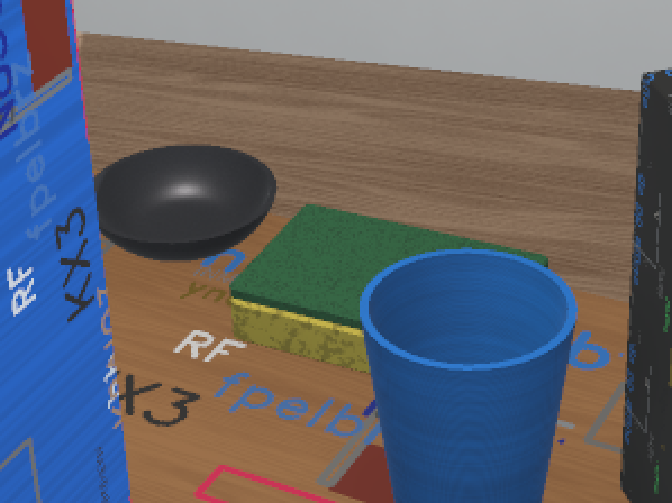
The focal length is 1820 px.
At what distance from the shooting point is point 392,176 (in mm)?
868

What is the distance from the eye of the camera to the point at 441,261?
643mm

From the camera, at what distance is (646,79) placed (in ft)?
1.90

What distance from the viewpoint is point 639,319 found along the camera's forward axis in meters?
0.62

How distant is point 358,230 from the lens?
775mm

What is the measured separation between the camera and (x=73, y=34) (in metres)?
0.46
